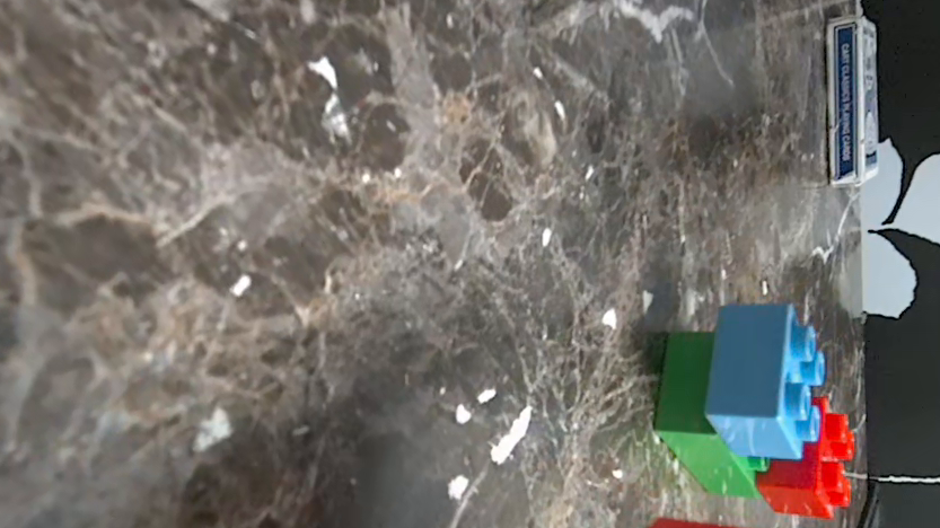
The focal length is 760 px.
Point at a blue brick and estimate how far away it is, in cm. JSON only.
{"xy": [766, 361], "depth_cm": 20.7}
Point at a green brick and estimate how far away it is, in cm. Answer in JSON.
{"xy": [714, 464], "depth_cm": 24.7}
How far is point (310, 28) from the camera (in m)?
0.114
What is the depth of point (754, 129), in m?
0.329
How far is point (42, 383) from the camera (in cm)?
8.2
